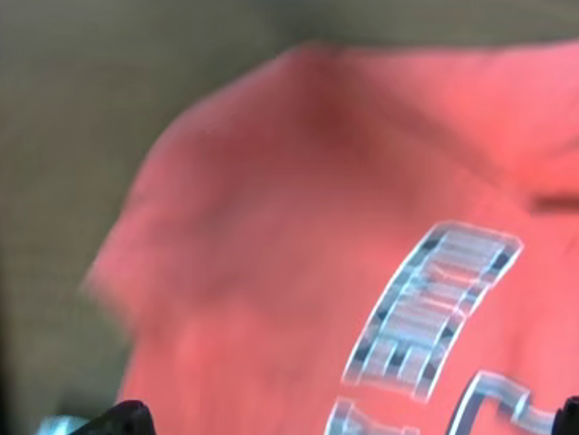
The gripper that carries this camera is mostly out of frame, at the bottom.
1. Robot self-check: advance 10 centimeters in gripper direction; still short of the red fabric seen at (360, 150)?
Yes
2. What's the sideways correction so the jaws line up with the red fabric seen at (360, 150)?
Right by 0.3 centimeters
